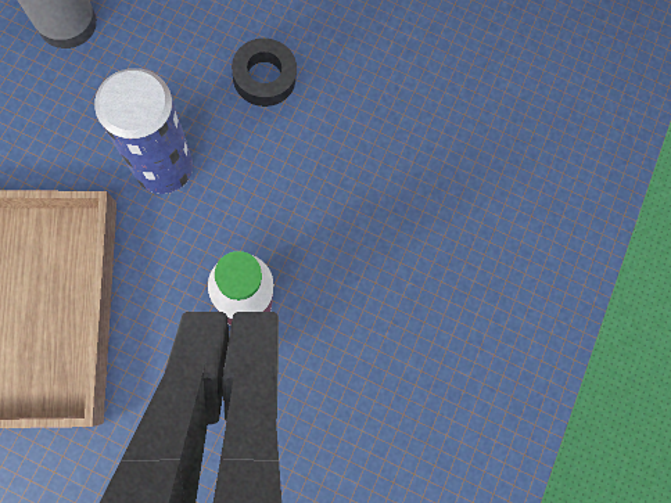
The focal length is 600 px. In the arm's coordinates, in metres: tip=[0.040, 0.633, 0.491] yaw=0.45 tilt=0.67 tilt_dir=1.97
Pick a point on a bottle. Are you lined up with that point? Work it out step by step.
Bottle: at (240, 284)
Spot straight below the gripper: (258, 373)
Error right in the image ≈ -0.010 m
Error up in the image ≈ 0.053 m
Image right, in the arm's axes = (cos(yaw), sin(yaw)) = (cos(0.45), sin(0.45)) = (0.900, 0.435)
Image up, in the arm's axes = (-sin(yaw), cos(yaw)) = (-0.435, 0.900)
Move = error right · image right + error up · image up = -0.010 · (0.900, 0.435) + 0.053 · (-0.435, 0.900) = (-0.032, 0.043) m
Goal = tip + move = (0.040, 0.633) + (-0.032, 0.043) = (0.008, 0.676) m
Distance to move = √((-0.032)² + 0.043²) = 0.054 m
Lined up (within 0.02 m)? 0.054 ≥ 0.02, so no
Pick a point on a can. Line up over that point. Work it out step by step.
Can: at (144, 129)
Spot straight below the gripper: (258, 373)
Error right in the image ≈ -0.078 m
Error up in the image ≈ 0.162 m
Image right, in the arm's axes = (cos(yaw), sin(yaw)) = (cos(0.45), sin(0.45)) = (0.900, 0.435)
Image up, in the arm's axes = (-sin(yaw), cos(yaw)) = (-0.435, 0.900)
Move = error right · image right + error up · image up = -0.078 · (0.900, 0.435) + 0.162 · (-0.435, 0.900) = (-0.141, 0.112) m
Goal = tip + move = (0.040, 0.633) + (-0.141, 0.112) = (-0.101, 0.745) m
Distance to move = √((-0.141)² + 0.112²) = 0.180 m
Lined up already (within 0.02 m)? 0.180 ≥ 0.02, so no
